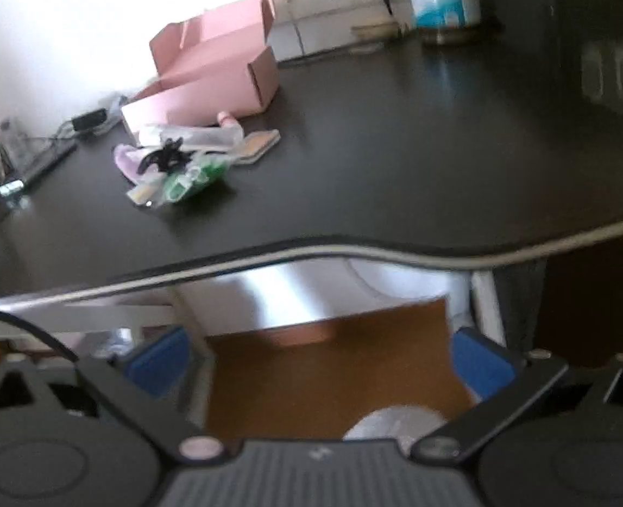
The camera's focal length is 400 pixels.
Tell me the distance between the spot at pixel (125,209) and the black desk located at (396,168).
21.7 cm.
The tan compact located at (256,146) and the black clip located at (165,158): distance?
7.4 cm.
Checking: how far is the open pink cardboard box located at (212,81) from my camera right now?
39.2 cm.
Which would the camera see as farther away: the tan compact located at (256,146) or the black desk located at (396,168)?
The tan compact.
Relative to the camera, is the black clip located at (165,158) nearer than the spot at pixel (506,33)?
Yes.
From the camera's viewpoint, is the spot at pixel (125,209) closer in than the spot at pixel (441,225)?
No.
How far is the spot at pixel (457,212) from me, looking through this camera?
19.3 cm.
